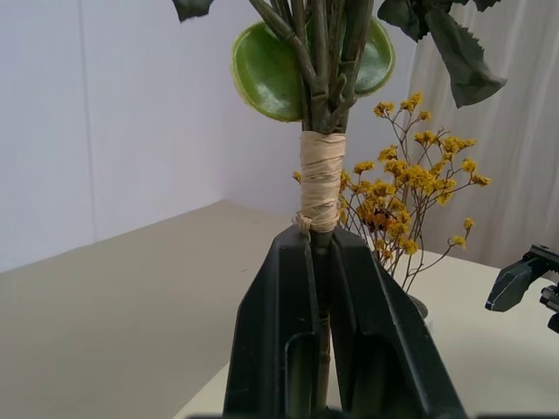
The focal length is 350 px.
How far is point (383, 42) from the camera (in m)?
0.092
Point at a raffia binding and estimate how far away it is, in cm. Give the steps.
Pixel: (321, 180)
Opposite edges: (319, 231), (323, 134)
Span in pixels = √((323 - 319)² + (231 - 134)²) = 97 px
Actual span ≈ 2.4 cm
Depth = focal length · actual span / span in pixels = 350 · 2.4 / 97 = 8.7 cm
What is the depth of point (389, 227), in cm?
24.2
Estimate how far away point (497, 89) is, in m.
0.095
